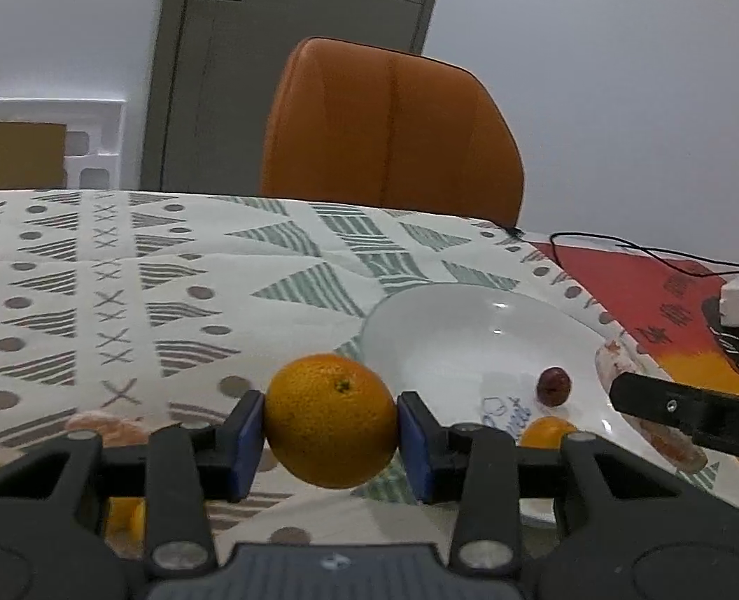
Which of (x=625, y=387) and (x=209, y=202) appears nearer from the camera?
(x=625, y=387)

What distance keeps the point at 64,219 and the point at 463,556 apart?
0.422 metres

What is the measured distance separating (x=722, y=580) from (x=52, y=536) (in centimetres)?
8.9

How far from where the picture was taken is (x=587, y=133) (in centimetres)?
108.2

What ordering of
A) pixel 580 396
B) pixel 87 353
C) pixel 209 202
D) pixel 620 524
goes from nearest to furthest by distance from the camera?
pixel 620 524 → pixel 87 353 → pixel 580 396 → pixel 209 202

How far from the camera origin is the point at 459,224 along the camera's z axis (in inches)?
22.93

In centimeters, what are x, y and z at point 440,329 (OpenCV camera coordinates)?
(4.7, 1.9, 34.4)

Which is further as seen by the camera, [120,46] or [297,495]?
[120,46]

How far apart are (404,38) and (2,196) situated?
1561mm

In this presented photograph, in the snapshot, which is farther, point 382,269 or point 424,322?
point 382,269

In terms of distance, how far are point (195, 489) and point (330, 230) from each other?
1.350 ft

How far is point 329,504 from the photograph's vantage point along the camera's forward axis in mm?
229

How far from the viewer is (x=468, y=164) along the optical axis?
2.822 ft

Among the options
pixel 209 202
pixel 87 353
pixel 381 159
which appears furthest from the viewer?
pixel 381 159

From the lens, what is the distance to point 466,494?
8.0cm

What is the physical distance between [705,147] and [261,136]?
1325 millimetres

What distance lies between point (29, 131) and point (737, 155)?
1.804 metres

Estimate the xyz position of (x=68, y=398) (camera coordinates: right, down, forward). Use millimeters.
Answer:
(-148, 50, 224)

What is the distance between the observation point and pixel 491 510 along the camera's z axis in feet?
0.243

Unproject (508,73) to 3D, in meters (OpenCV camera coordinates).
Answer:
(0.392, -0.621, 1.309)

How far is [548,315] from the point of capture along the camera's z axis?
1.205 feet

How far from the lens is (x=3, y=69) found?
1.181 metres

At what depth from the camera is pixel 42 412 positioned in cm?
21.0
